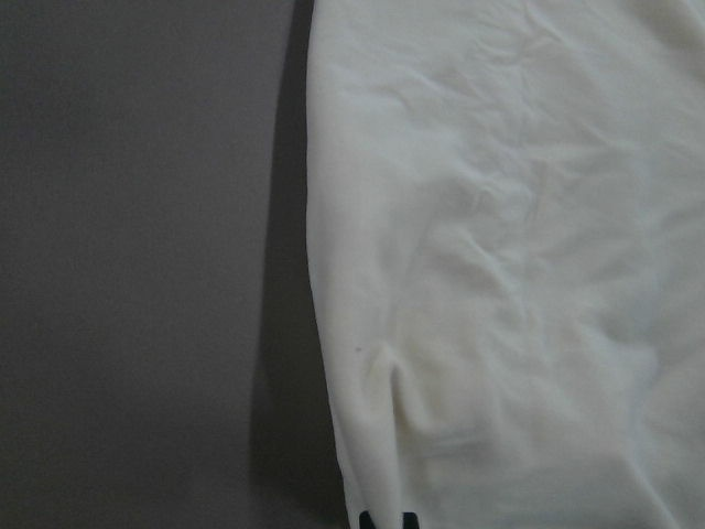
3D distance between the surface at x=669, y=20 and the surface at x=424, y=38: 0.14 meters.
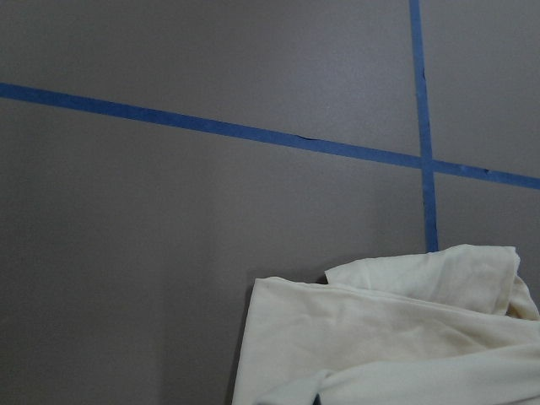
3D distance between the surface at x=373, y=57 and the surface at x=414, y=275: 0.18 meters.
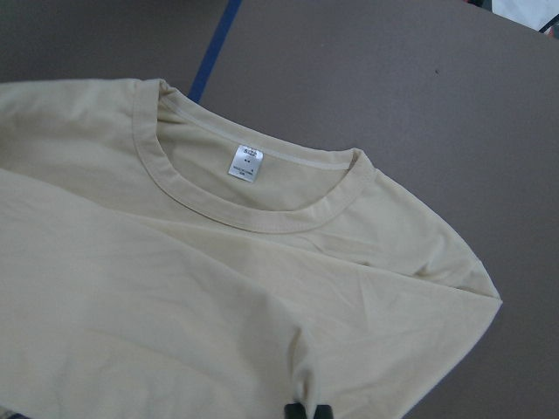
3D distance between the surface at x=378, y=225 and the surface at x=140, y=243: 0.18 meters.
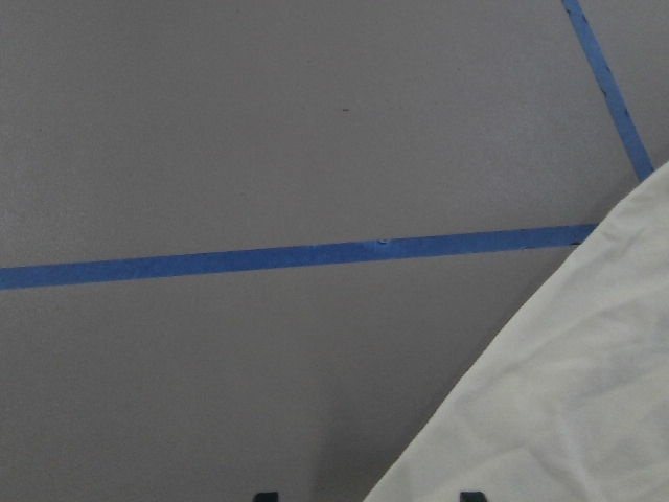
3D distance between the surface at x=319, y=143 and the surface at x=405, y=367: 0.11 meters.
